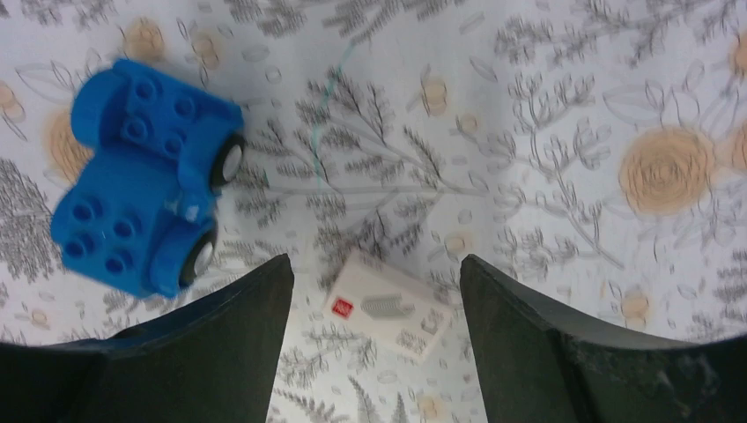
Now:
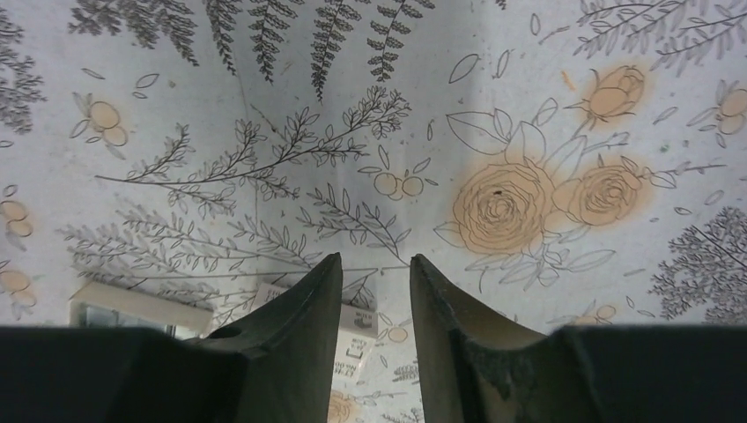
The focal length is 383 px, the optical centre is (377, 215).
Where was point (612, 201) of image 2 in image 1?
out of view
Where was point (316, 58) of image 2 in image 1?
out of view
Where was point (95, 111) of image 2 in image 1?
out of view
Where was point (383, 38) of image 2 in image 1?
out of view
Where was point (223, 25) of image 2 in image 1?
out of view
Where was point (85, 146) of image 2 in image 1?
out of view
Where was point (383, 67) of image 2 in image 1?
out of view
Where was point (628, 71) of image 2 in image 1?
out of view
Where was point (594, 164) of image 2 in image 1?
out of view
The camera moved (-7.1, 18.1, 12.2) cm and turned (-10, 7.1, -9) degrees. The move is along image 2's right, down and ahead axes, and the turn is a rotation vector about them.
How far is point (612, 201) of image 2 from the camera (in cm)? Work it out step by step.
In image 1: out of view, so can't triangulate
Depth ≈ 15.3 cm
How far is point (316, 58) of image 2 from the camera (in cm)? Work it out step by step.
In image 1: out of view, so can't triangulate
Depth ≈ 12.9 cm
